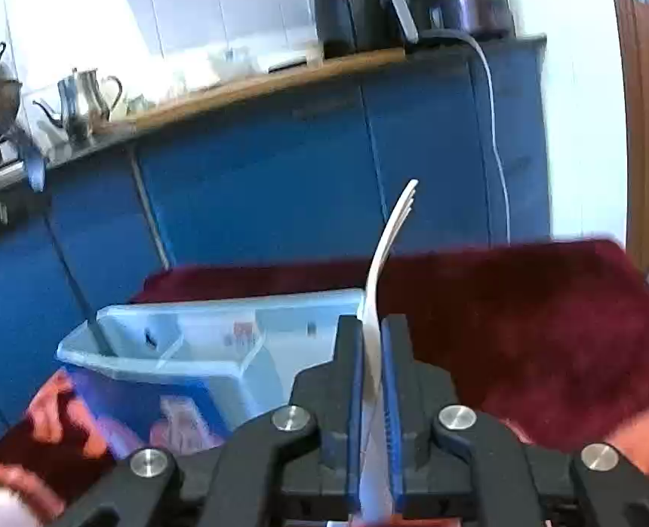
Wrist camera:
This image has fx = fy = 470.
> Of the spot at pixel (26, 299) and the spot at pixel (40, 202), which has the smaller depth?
The spot at pixel (40, 202)
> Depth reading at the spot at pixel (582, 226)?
1.399 m
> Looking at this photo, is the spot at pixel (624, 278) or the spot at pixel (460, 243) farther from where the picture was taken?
The spot at pixel (460, 243)
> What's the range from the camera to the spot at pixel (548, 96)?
1.290 m
